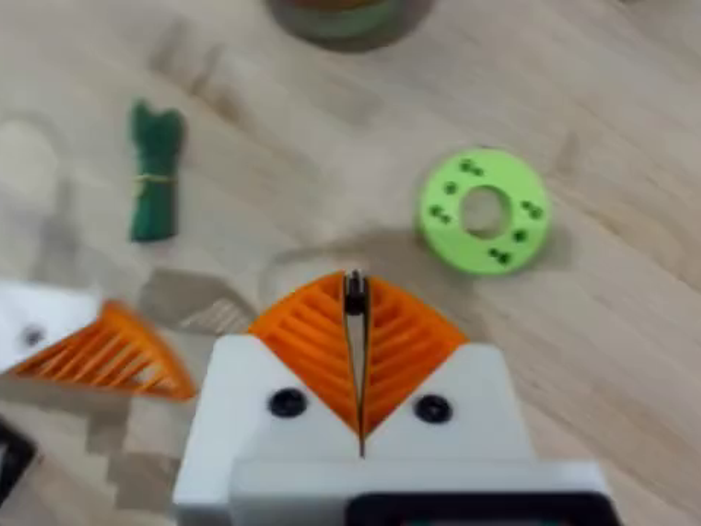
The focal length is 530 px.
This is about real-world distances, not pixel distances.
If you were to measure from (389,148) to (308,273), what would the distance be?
0.11 m

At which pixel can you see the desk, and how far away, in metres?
(692, 364), 0.393 metres

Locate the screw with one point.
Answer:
(354, 292)

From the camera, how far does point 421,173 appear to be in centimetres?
39.1

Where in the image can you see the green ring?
(485, 212)

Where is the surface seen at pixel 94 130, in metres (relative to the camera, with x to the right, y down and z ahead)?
(-0.190, -0.098, 0.394)

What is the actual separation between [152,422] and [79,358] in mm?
192

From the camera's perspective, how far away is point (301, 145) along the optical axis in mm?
392

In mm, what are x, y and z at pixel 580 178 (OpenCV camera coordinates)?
(168, -61, 390)

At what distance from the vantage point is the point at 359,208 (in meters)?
0.39

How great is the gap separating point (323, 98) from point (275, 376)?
0.29 meters

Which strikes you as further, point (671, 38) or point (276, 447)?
point (671, 38)

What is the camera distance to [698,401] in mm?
393

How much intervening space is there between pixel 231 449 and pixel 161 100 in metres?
0.33

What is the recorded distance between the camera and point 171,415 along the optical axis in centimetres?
40.2

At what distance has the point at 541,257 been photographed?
392 mm

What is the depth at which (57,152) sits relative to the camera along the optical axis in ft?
1.30

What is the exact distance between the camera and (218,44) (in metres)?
0.39

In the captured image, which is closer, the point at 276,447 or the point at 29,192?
the point at 276,447
